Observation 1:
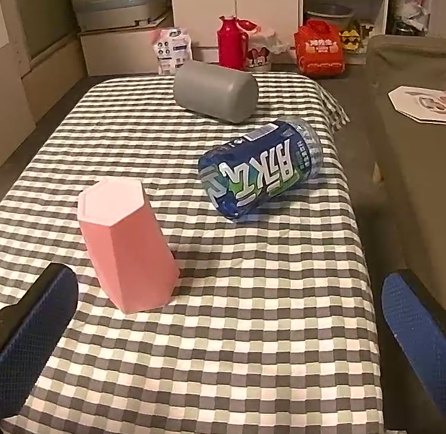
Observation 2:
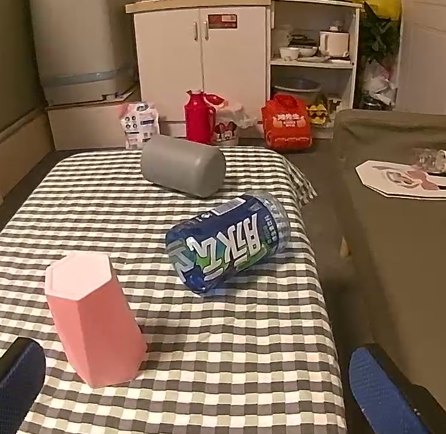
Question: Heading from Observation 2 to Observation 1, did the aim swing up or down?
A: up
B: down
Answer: B

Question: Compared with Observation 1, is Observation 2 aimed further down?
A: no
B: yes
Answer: A

